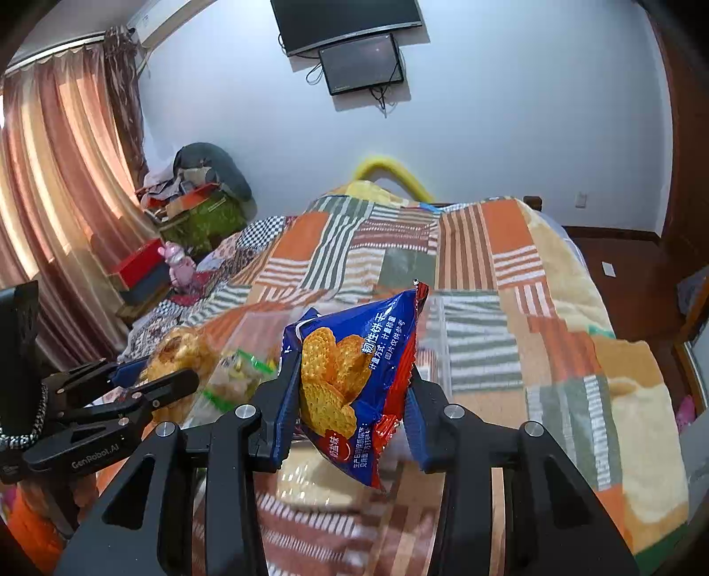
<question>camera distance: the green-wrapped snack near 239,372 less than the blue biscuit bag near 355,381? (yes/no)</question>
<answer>No</answer>
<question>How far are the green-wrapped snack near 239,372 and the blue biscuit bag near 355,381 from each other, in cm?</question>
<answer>Roughly 20.1 centimetres in a straight line.</answer>
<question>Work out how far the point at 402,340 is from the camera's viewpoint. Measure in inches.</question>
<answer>About 3.7 inches from the camera.</answer>
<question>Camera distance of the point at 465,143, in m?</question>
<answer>Roughly 1.205 metres from the viewpoint.</answer>
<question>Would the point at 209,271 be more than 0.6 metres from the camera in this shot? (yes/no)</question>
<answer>Yes</answer>
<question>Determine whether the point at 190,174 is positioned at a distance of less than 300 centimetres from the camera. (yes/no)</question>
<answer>Yes</answer>
